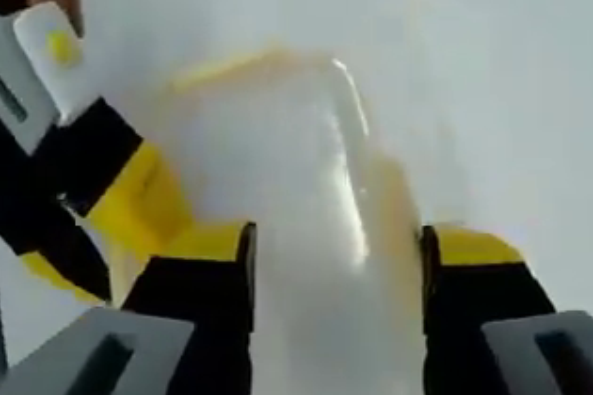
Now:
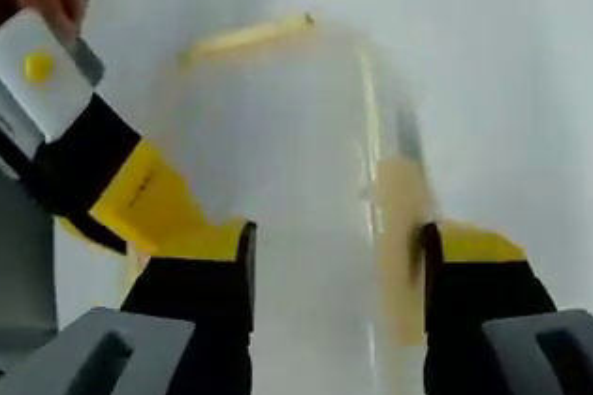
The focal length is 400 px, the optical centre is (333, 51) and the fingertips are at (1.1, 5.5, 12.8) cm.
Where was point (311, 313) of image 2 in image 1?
[308, 322]
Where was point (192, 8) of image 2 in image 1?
[140, 48]
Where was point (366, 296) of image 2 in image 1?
[364, 298]
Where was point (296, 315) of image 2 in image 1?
[292, 327]
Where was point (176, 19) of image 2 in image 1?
[123, 59]
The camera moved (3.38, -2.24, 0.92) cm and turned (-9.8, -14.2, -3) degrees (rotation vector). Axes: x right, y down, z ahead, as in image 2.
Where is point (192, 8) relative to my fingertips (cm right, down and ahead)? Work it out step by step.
Same point in image 1: (140, 48)
Lens distortion: too large to triangulate
Depth by eye ≈ 28.3 cm
Right of the camera ≈ -10.4 cm
Down from the camera ≈ -3.2 cm
Offset = (right, down, depth) - fingertips = (-10.4, -3.2, 28.3) - (1.1, 5.5, 12.8) = (-11.5, -8.7, 15.5) cm
Between the fingers? no
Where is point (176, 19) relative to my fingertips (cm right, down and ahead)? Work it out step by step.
Same point in image 1: (123, 59)
Lens distortion: too large to triangulate
Depth by eye ≈ 28.4 cm
Right of the camera ≈ -11.8 cm
Down from the camera ≈ -2.4 cm
Offset = (right, down, depth) - fingertips = (-11.8, -2.4, 28.4) - (1.1, 5.5, 12.8) = (-12.9, -7.9, 15.6) cm
Between the fingers? no
